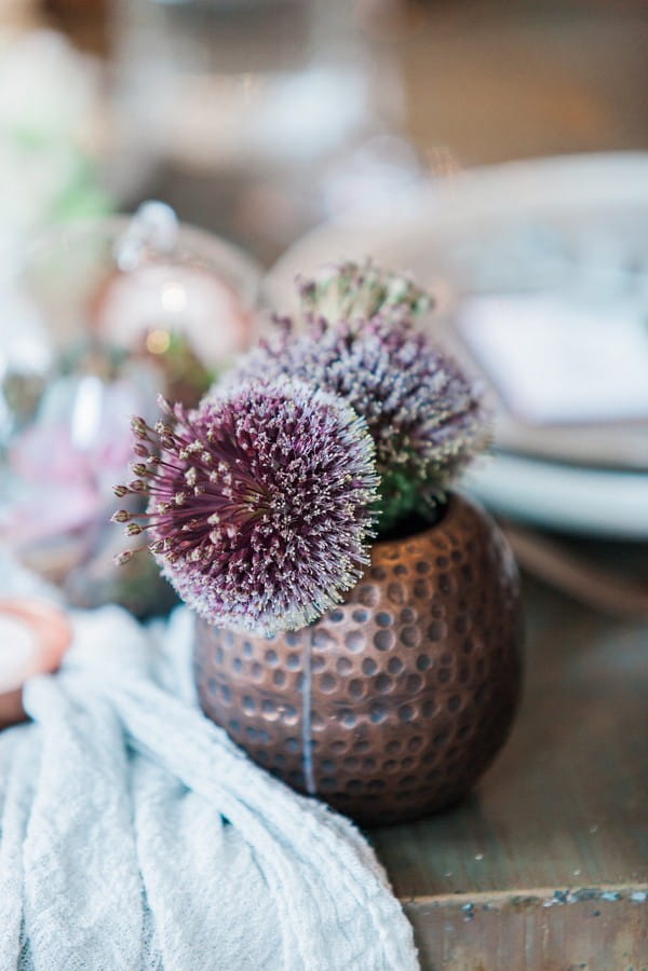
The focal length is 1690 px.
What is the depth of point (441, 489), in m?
0.509
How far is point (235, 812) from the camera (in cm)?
49.0
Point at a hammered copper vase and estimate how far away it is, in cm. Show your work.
Pixel: (382, 677)
Edges: (256, 761), (515, 589)
Size in pixels = sqrt((515 - 256)^2 + (761 - 589)^2) = 311 px
Real size ≈ 9.0 cm
Depth = focal length * real size / size in pixels = 1690 * 9.0 / 311 = 48.9 cm
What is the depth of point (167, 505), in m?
0.450
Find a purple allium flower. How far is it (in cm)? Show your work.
Pixel: (258, 503)
Edges: (232, 391), (284, 628)
Size in pixels = sqrt((284 - 232)^2 + (628 - 391)^2) = 243 px
Real size ≈ 6.5 cm
Depth = focal length * real size / size in pixels = 1690 * 6.5 / 243 = 45.2 cm
